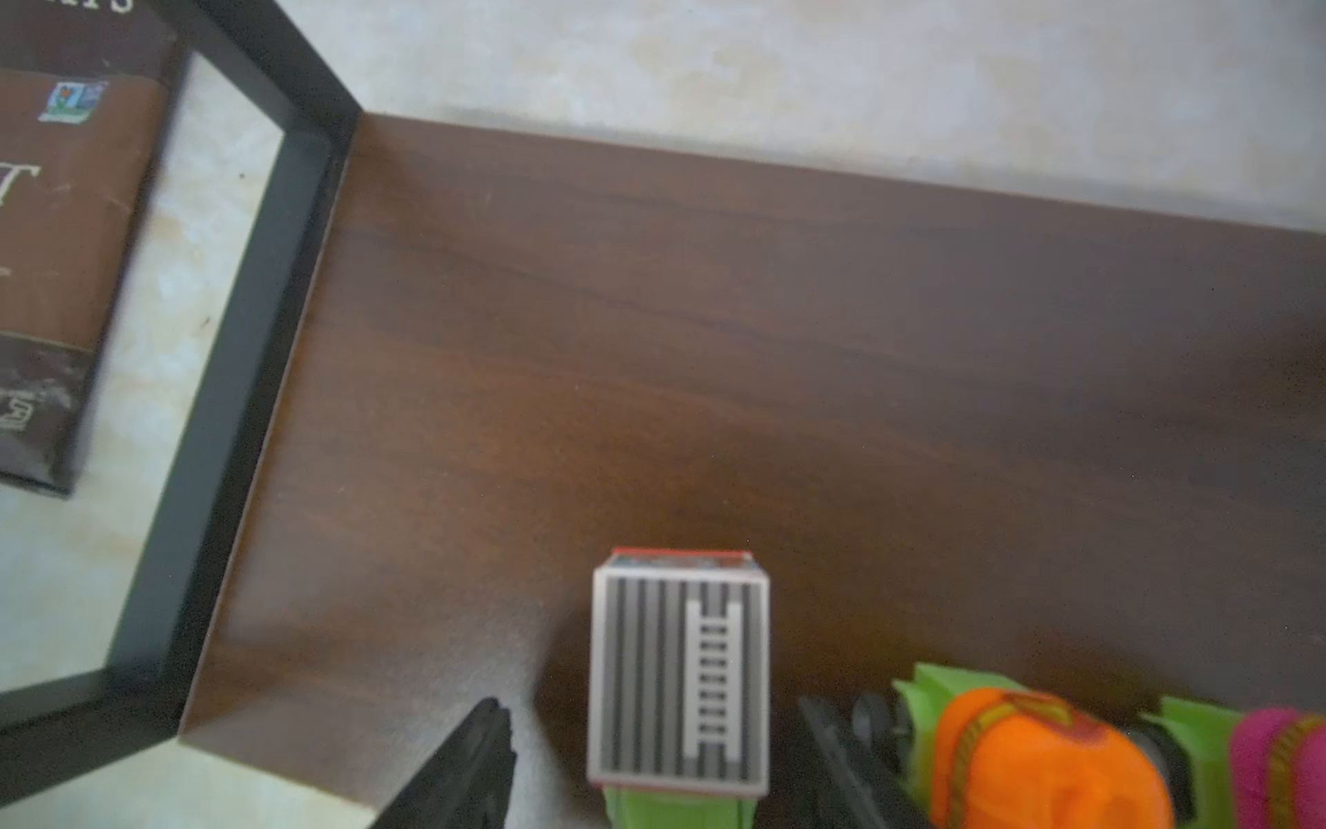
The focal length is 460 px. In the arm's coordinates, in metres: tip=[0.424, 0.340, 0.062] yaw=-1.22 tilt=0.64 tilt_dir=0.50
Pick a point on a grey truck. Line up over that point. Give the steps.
Grey truck: pixel (678, 675)
Going straight down, the gripper lands at: (679, 700)
Gap right in the picture ≈ 0.002 m
Gap up in the picture ≈ 0.012 m
Picture right, in the arm's axes = (cos(yaw), sin(yaw)) = (cos(-1.22), sin(-1.22)) = (0.344, -0.939)
Picture up, in the arm's axes = (-sin(yaw), cos(yaw)) = (0.939, 0.344)
Move = gap right · picture right + gap up · picture up = 0.002 · (0.344, -0.939) + 0.012 · (0.939, 0.344) = (0.012, 0.002) m
Goal = tip + move = (0.424, 0.340) + (0.012, 0.002) = (0.436, 0.342) m
Length of the move = √(0.012² + 0.002²) = 0.012 m
Already lined up (within 0.02 m)? 0.012 < 0.02, so yes
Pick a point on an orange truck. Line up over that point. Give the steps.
Orange truck: pixel (1041, 754)
Going straight down, the gripper lands at: (679, 700)
Gap right in the picture ≈ 0.053 m
Gap up in the picture ≈ 0.004 m
Picture right, in the arm's axes = (cos(yaw), sin(yaw)) = (cos(-1.22), sin(-1.22)) = (0.344, -0.939)
Picture up, in the arm's axes = (-sin(yaw), cos(yaw)) = (0.939, 0.344)
Move = gap right · picture right + gap up · picture up = 0.053 · (0.344, -0.939) + 0.004 · (0.939, 0.344) = (0.022, -0.048) m
Goal = tip + move = (0.424, 0.340) + (0.022, -0.048) = (0.446, 0.292) m
Length of the move = √(0.022² + (-0.048)²) = 0.053 m
Already lined up (within 0.02 m)? 0.053 ≥ 0.02, so no
